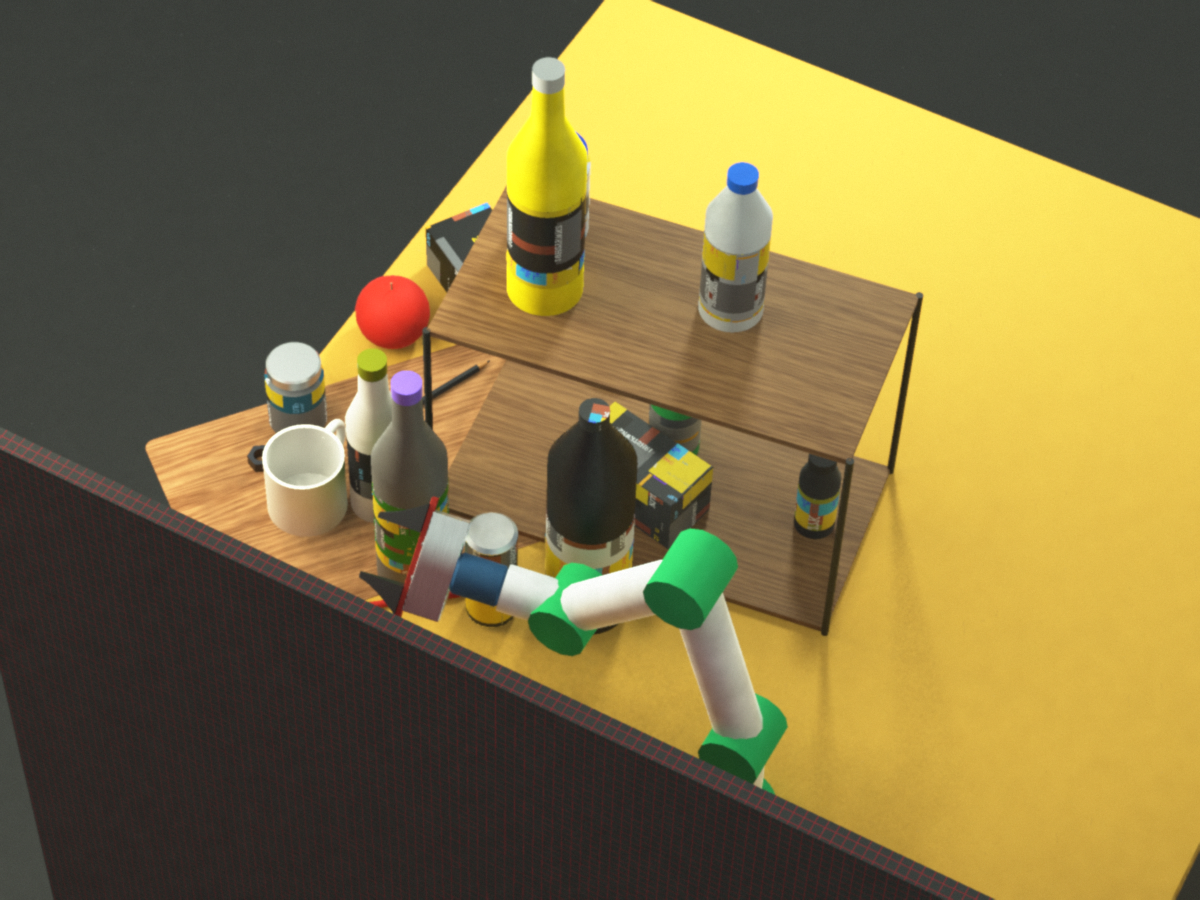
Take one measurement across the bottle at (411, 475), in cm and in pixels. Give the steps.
True span ≈ 7.4 cm
Endpoints: (372, 477), (447, 475)
Span in pixels = √((447 - 372)² + (477 - 475)²) = 75 px
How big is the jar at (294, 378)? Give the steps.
True span ≈ 8.7 cm
Endpoints: (291, 342), (299, 424)
Span in pixels = √((299 - 291)² + (424 - 342)²) = 82 px
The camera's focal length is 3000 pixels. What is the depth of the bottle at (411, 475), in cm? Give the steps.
Distance = focal length · true span / span in pixels = 3000 · 7.4 / 75 = 296.0 cm
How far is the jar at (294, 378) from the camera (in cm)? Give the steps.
Distance = focal length · true span / span in pixels = 3000 · 8.7 / 82 = 318.3 cm
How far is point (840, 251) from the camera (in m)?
3.41
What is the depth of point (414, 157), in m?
4.45
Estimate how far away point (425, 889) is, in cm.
278.9
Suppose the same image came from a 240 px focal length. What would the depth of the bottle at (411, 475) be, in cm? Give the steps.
Distance = focal length · true span / span in pixels = 240 · 7.4 / 75 = 23.7 cm
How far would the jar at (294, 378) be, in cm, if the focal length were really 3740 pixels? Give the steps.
Distance = focal length · true span / span in pixels = 3740 · 8.7 / 82 = 396.8 cm
